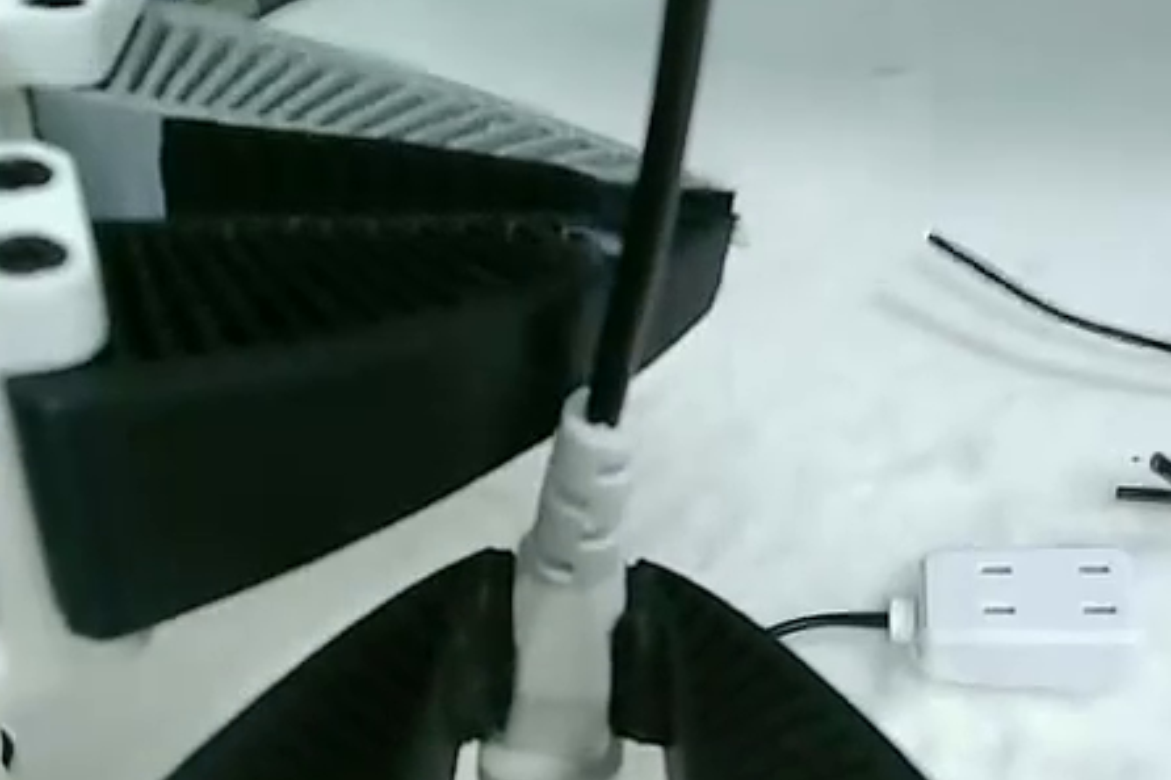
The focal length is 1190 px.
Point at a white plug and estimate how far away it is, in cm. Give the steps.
Position in the image: (1006, 618)
Edges: (891, 622), (1132, 622)
Apparent span = 1132 - 891 = 241 px
Physical span ≈ 5.5 cm
Depth = focal length * physical span / apparent span = 1190 * 5.5 / 241 = 27.2 cm
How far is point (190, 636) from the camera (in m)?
0.359
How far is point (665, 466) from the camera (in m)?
0.366
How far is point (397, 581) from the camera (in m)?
0.353
